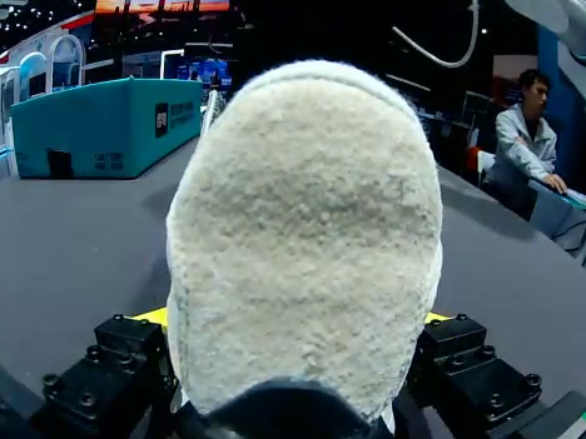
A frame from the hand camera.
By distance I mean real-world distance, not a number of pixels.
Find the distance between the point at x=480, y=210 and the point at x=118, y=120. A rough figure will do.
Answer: Approx. 53 cm.
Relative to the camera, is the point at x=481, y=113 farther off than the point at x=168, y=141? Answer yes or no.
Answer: Yes.
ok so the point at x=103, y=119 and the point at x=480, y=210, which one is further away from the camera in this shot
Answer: The point at x=480, y=210.
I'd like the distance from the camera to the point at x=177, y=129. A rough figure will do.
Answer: Approx. 47 cm.
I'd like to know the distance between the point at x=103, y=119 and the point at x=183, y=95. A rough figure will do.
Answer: Approx. 22 cm.
